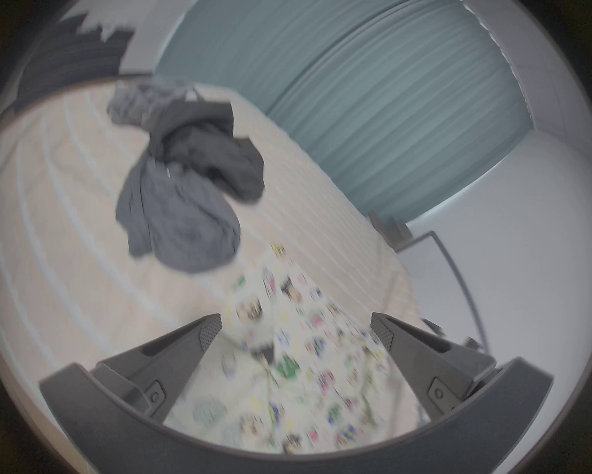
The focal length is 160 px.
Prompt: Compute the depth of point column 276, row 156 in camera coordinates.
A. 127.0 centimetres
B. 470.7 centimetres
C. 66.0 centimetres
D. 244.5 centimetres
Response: C

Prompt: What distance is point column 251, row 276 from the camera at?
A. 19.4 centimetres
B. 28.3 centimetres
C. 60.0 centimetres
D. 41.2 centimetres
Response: B

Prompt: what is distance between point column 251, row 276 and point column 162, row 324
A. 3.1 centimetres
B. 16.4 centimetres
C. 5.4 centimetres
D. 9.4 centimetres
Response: B

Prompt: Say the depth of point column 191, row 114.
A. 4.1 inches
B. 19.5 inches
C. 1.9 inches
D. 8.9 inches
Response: D

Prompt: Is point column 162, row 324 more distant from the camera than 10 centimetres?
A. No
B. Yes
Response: B

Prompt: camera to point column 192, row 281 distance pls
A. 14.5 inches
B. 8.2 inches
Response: B

